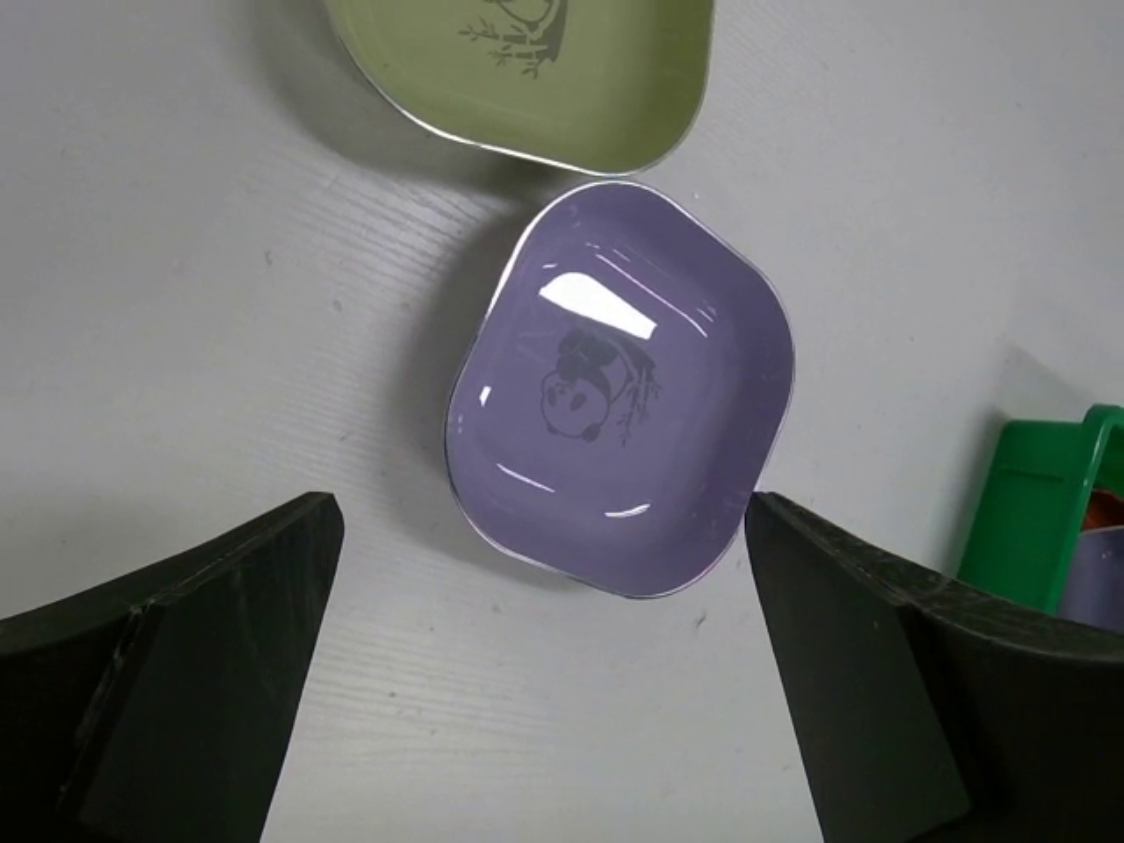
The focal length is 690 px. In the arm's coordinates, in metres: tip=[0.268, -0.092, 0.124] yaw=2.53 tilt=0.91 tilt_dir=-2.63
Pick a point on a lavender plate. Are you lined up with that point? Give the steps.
Lavender plate: at (619, 404)
Going straight down, the gripper lands at: (395, 449)
Offset right in the picture ≈ 0.096 m
Offset up in the picture ≈ 0.013 m
Picture right, in the arm's axes = (cos(yaw), sin(yaw)) = (cos(2.53), sin(2.53)) = (-0.819, 0.574)
Picture up, in the arm's axes = (-sin(yaw), cos(yaw)) = (-0.574, -0.819)
Move = offset right × picture right + offset up × picture up = 0.096 × (-0.819, 0.574) + 0.013 × (-0.574, -0.819) = (-0.086, 0.044) m
Goal = tip + move = (0.268, -0.092) + (-0.086, 0.044) = (0.182, -0.048) m
Distance to move = √((-0.086)² + 0.044²) = 0.097 m
Lined up (within 0.02 m)? 0.097 ≥ 0.02, so no
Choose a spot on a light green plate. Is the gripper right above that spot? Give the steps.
Light green plate: at (587, 86)
Going straight down, the gripper lands at: (395, 449)
Offset right in the picture ≈ 0.079 m
Offset up in the picture ≈ 0.138 m
Picture right, in the arm's axes = (cos(yaw), sin(yaw)) = (cos(2.53), sin(2.53)) = (-0.819, 0.574)
Picture up, in the arm's axes = (-sin(yaw), cos(yaw)) = (-0.574, -0.819)
Move = offset right × picture right + offset up × picture up = 0.079 × (-0.819, 0.574) + 0.138 × (-0.574, -0.819) = (-0.144, -0.068) m
Goal = tip + move = (0.268, -0.092) + (-0.144, -0.068) = (0.124, -0.160) m
Distance to move = √((-0.144)² + (-0.068)²) = 0.159 m
Lined up (within 0.02 m)? 0.159 ≥ 0.02, so no
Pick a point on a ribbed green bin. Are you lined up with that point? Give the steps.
Ribbed green bin: at (1047, 466)
Going straight down, the gripper lands at: (395, 449)
Offset right in the picture ≈ 0.381 m
Offset up in the picture ≈ -0.032 m
Picture right, in the arm's axes = (cos(yaw), sin(yaw)) = (cos(2.53), sin(2.53)) = (-0.819, 0.574)
Picture up, in the arm's axes = (-sin(yaw), cos(yaw)) = (-0.574, -0.819)
Move = offset right × picture right + offset up × picture up = 0.381 × (-0.819, 0.574) + (-0.032) × (-0.574, -0.819) = (-0.294, 0.245) m
Goal = tip + move = (0.268, -0.092) + (-0.294, 0.245) = (-0.026, 0.153) m
Distance to move = √((-0.294)² + 0.245²) = 0.383 m
Lined up (within 0.02 m)? 0.383 ≥ 0.02, so no
